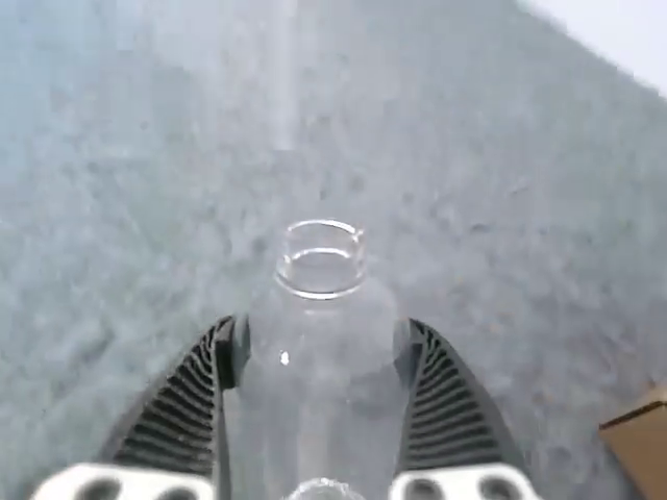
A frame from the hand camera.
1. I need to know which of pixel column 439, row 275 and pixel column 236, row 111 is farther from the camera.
Probably pixel column 236, row 111.
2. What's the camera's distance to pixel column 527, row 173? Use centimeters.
Close to 31.6cm.
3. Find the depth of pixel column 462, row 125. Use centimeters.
The camera is 33.6cm from pixel column 462, row 125.
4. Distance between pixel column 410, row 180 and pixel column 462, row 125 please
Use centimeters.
Estimated: 6.9cm.
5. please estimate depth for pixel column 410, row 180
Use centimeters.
That's 30.4cm.
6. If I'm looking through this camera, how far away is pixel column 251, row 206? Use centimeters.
Pixel column 251, row 206 sits about 28.5cm away.
